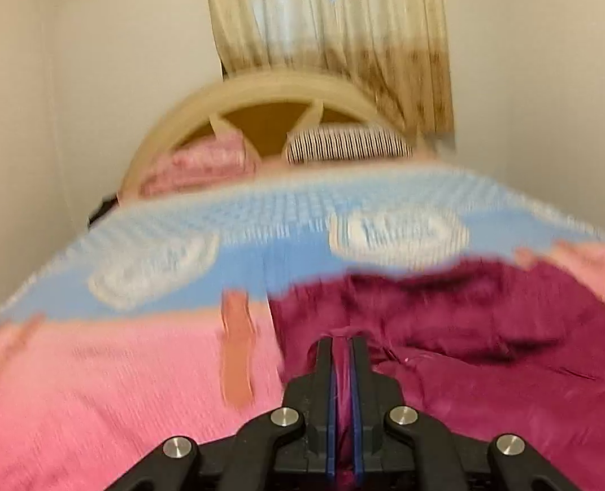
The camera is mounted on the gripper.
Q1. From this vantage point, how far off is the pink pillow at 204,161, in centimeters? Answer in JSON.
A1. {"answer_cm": 156.4}

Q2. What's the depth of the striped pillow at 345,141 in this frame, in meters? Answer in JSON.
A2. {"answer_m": 1.696}

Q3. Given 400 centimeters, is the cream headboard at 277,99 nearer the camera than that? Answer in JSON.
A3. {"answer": true}

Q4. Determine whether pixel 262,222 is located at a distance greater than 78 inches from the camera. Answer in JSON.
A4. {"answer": false}

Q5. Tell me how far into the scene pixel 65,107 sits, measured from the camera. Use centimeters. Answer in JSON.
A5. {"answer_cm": 179.6}

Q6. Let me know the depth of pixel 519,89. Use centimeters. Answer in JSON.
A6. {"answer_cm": 171.7}

